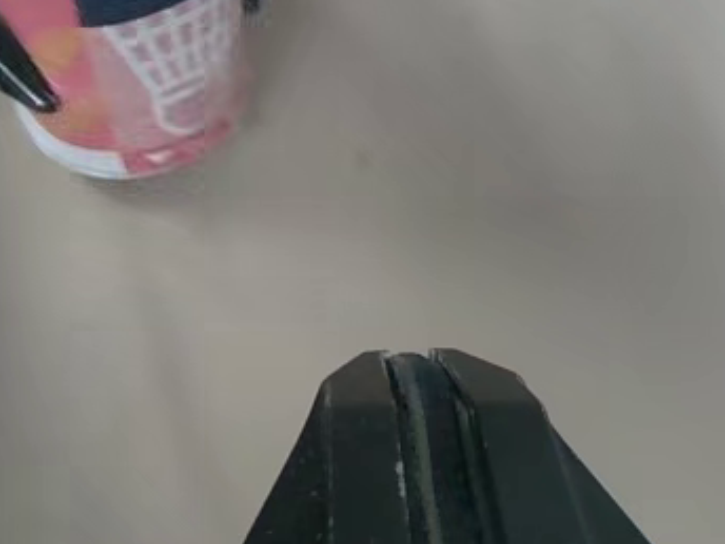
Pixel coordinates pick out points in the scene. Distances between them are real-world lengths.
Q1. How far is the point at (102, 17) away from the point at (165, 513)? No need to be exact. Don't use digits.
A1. Ten centimetres.

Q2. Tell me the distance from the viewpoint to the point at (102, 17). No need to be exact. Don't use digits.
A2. Sixteen centimetres.

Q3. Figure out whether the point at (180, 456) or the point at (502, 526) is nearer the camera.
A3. The point at (502, 526).

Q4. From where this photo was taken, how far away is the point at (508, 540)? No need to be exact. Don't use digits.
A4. Six centimetres.

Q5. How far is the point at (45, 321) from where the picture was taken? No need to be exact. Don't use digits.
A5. Nineteen centimetres.

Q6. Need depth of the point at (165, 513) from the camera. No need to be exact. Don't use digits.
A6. Eighteen centimetres.

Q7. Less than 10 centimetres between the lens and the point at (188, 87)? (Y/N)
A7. N.

